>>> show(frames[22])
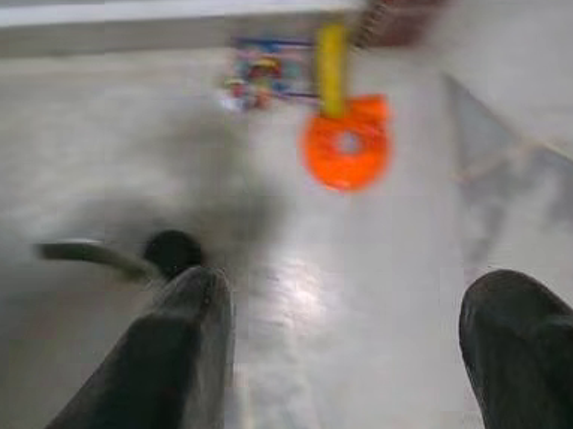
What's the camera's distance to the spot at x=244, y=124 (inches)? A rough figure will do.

25 inches

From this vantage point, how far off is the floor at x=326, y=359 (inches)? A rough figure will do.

25 inches

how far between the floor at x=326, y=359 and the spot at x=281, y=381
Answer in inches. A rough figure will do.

2 inches

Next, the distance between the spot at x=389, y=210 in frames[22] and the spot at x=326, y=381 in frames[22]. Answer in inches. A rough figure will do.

8 inches

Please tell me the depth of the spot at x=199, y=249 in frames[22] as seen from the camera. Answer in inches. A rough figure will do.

25 inches

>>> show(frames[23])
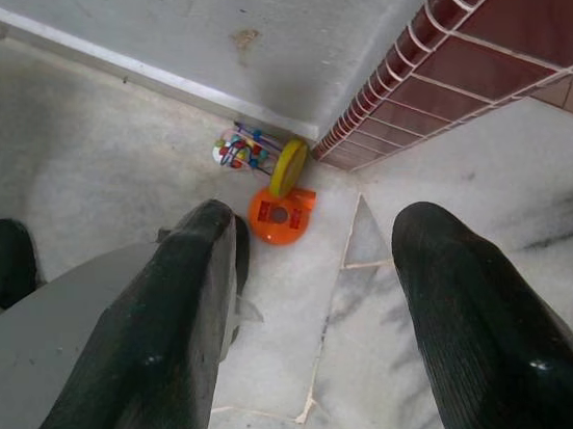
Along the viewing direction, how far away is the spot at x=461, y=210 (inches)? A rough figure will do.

26 inches

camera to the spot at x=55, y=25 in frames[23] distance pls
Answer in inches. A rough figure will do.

20 inches

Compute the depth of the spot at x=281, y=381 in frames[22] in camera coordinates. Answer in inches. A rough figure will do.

25 inches

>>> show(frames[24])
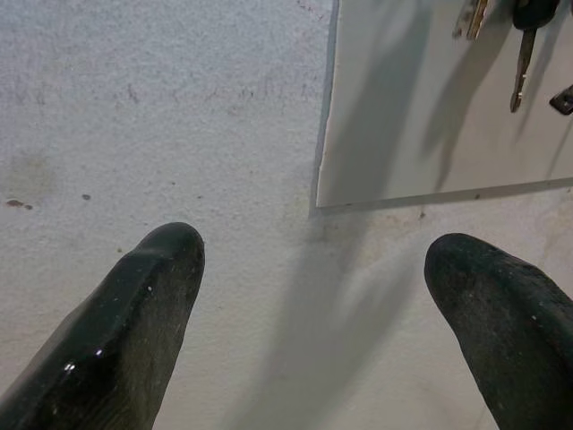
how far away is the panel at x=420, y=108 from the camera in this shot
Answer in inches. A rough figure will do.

9 inches

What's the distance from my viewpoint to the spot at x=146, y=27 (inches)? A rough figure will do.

6 inches

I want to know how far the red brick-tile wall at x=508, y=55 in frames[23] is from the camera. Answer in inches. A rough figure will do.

7 inches

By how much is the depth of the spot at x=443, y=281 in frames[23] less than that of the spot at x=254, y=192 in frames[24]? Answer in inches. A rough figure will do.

6 inches

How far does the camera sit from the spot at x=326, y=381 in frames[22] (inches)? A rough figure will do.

25 inches

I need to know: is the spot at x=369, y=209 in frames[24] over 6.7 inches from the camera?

yep

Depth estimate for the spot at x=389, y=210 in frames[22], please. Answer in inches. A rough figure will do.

25 inches

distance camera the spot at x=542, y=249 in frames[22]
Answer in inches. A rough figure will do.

26 inches

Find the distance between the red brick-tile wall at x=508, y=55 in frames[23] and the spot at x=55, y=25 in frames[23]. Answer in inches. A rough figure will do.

21 inches

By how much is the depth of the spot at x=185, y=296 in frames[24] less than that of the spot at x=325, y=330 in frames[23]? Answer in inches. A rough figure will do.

22 inches

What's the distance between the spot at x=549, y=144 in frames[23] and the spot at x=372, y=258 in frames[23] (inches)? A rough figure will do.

13 inches

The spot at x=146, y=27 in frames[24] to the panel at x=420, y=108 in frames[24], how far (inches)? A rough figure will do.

6 inches

